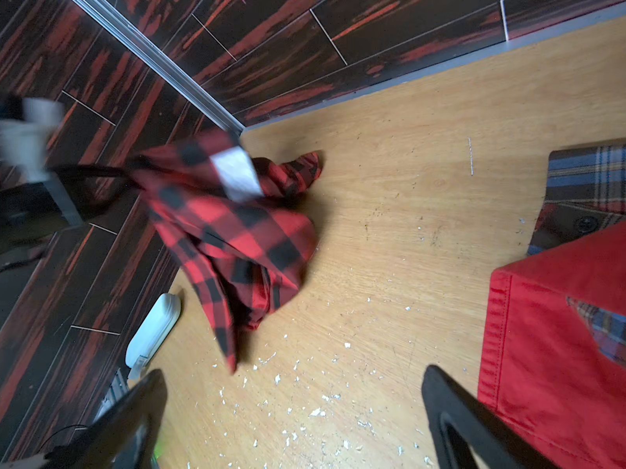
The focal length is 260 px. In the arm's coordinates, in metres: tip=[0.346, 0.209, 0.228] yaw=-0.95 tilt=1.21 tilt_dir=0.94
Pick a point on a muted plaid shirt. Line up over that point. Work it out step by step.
Muted plaid shirt: at (590, 184)
Where the gripper would land: (446, 408)
Offset right in the image ~ 0.163 m
Offset up in the image ~ 0.140 m
Image right, in the arm's axes = (cos(yaw), sin(yaw)) = (cos(-0.95), sin(-0.95)) = (0.582, -0.813)
Image up, in the arm's axes = (-sin(yaw), cos(yaw)) = (0.813, 0.582)
Move = offset right * image right + offset up * image up = 0.163 * (0.582, -0.813) + 0.140 * (0.813, 0.582) = (0.209, -0.051) m
Target = tip + move = (0.346, 0.209) + (0.209, -0.051) = (0.555, 0.158) m
Distance to move = sqrt(0.209**2 + (-0.051)**2) = 0.215 m
Lined up before the move (within 0.02 m)? 0.215 >= 0.02, so no
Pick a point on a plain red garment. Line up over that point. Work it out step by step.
Plain red garment: at (579, 404)
Where the gripper would land: (446, 408)
Offset right in the image ~ 0.087 m
Offset up in the image ~ -0.002 m
Image right, in the arm's axes = (cos(yaw), sin(yaw)) = (cos(-0.95), sin(-0.95)) = (0.582, -0.813)
Image up, in the arm's axes = (-sin(yaw), cos(yaw)) = (0.813, 0.582)
Move = offset right * image right + offset up * image up = 0.087 * (0.582, -0.813) + (-0.002) * (0.813, 0.582) = (0.049, -0.072) m
Target = tip + move = (0.346, 0.209) + (0.049, -0.072) = (0.395, 0.137) m
Distance to move = sqrt(0.049**2 + (-0.072)**2) = 0.087 m
Lined up before the move (within 0.02 m)? 0.087 >= 0.02, so no
